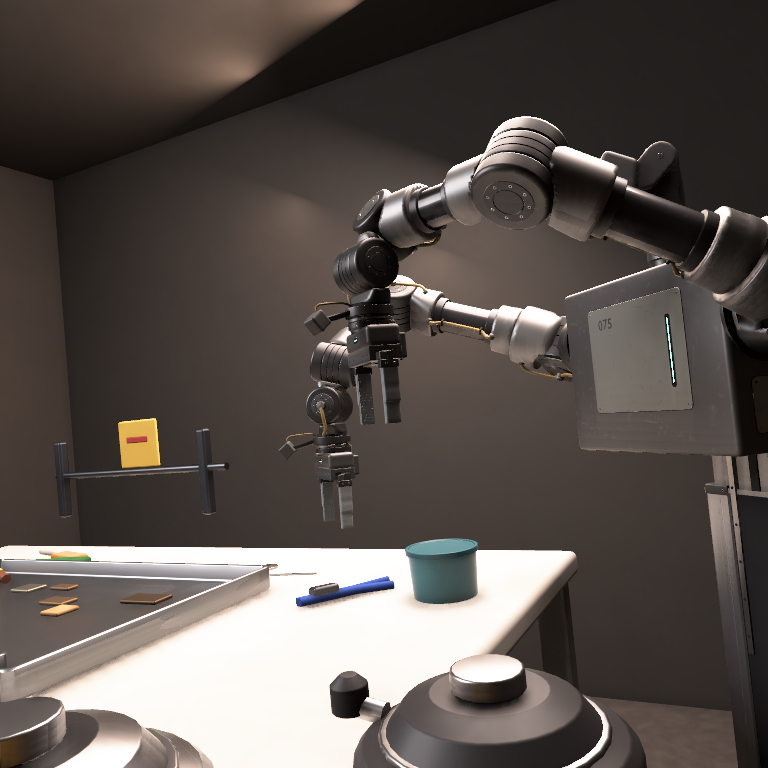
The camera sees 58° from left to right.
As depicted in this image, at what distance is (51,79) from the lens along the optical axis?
8.828ft

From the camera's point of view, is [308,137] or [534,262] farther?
[308,137]

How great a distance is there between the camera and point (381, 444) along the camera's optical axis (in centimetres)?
282.0

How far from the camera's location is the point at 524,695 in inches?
21.49

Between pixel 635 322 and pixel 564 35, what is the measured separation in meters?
1.878

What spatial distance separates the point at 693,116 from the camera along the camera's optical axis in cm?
227.5

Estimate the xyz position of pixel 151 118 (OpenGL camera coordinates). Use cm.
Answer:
(-105.4, 120.3, -310.5)

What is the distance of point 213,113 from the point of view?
122.57 inches

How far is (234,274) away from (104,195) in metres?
0.973

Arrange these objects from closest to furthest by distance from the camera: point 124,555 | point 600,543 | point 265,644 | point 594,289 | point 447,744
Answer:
point 447,744 → point 265,644 → point 594,289 → point 124,555 → point 600,543

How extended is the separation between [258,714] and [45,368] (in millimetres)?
3265

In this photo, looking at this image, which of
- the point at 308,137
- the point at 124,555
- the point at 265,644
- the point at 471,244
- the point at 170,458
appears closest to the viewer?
the point at 265,644

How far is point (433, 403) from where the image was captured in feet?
8.898

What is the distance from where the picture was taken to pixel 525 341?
1.279 m

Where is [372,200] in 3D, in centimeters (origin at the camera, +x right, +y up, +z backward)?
(-1.6, 26.1, -97.5)

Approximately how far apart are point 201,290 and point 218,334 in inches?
9.28

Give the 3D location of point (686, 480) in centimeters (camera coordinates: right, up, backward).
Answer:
(101.2, -32.3, -229.3)

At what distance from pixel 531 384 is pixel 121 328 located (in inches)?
84.30

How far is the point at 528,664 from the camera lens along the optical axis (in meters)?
2.545

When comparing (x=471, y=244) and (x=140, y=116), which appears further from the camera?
(x=140, y=116)

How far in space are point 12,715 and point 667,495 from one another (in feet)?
7.236

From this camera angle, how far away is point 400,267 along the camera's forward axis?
2774mm

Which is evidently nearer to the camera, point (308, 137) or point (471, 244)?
point (471, 244)
